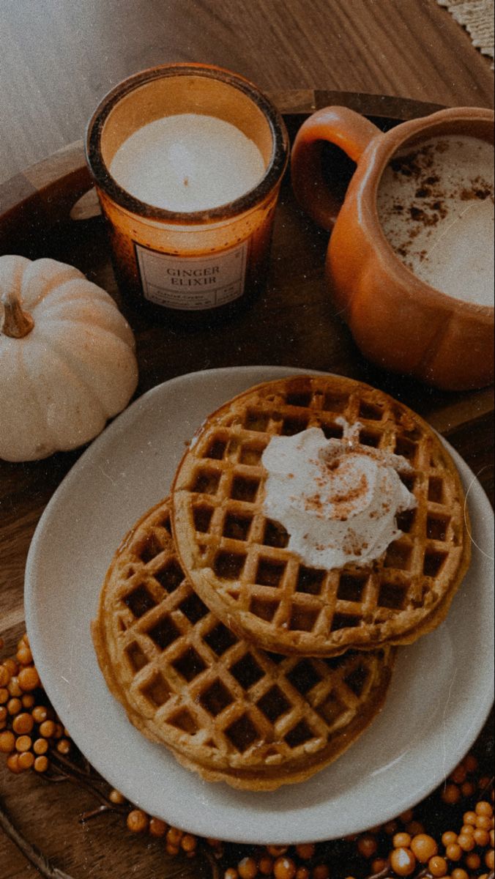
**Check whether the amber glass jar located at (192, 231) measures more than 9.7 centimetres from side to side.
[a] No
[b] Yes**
[a] No

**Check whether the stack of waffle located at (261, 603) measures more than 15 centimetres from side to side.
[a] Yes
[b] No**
[b] No

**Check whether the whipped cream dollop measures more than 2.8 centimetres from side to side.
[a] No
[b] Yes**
[b] Yes

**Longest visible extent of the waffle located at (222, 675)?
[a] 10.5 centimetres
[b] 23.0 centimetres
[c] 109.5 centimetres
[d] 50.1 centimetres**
[a] 10.5 centimetres

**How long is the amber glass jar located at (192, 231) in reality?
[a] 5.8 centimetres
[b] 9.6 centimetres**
[b] 9.6 centimetres

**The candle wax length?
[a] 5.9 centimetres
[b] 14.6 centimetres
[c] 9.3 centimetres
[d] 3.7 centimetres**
[a] 5.9 centimetres

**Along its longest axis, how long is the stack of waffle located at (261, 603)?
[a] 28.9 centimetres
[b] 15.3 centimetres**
[b] 15.3 centimetres

